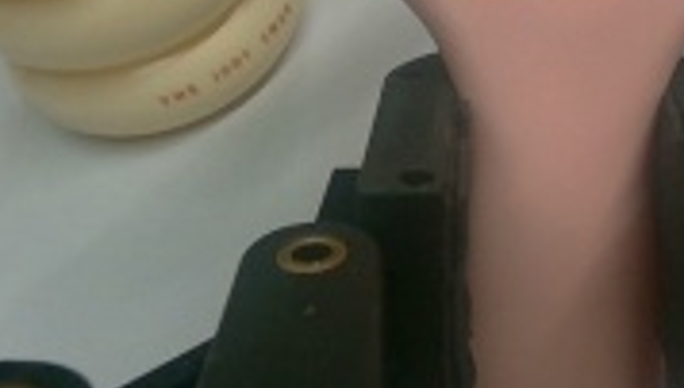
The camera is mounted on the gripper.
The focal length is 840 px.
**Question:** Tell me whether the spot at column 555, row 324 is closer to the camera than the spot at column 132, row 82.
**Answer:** yes

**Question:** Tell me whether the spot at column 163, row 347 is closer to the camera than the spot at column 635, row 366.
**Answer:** no

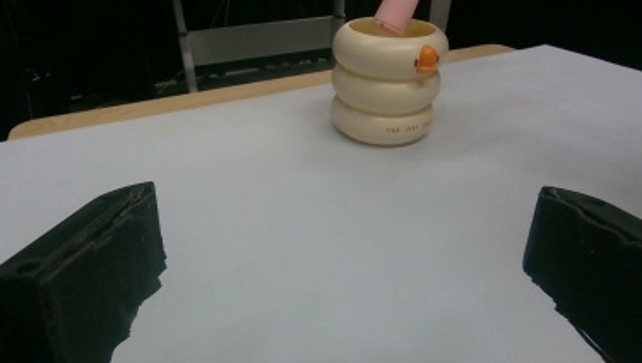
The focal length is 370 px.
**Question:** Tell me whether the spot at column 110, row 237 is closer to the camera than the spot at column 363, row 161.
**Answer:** yes

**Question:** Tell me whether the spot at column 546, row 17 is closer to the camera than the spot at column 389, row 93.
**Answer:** no

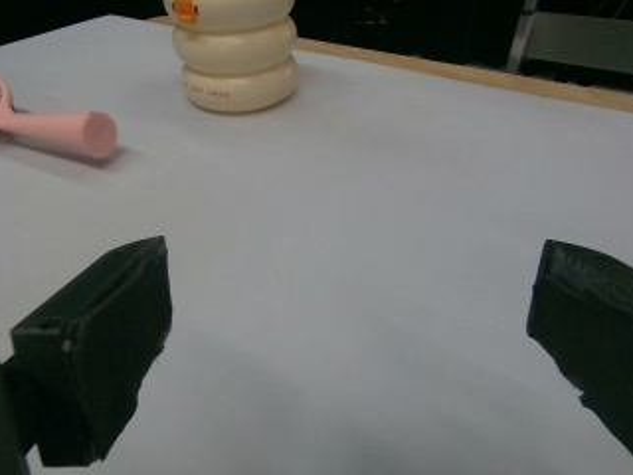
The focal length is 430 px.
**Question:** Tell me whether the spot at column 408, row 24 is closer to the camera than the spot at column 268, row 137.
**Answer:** no

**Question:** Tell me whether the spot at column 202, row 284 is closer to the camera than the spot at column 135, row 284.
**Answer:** no

